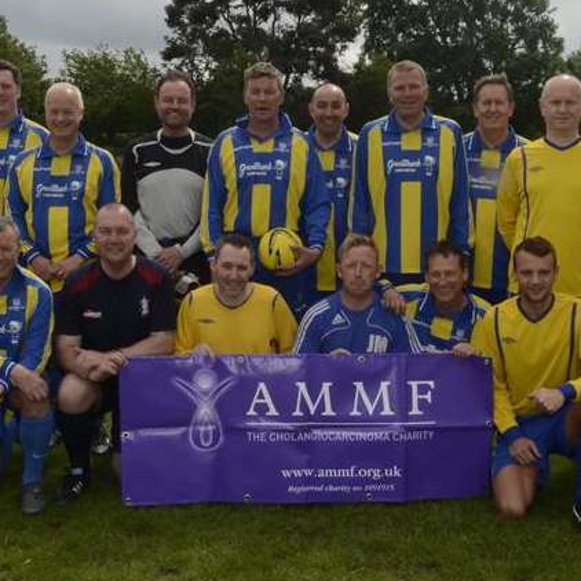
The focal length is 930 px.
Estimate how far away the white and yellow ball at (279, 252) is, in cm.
515.2
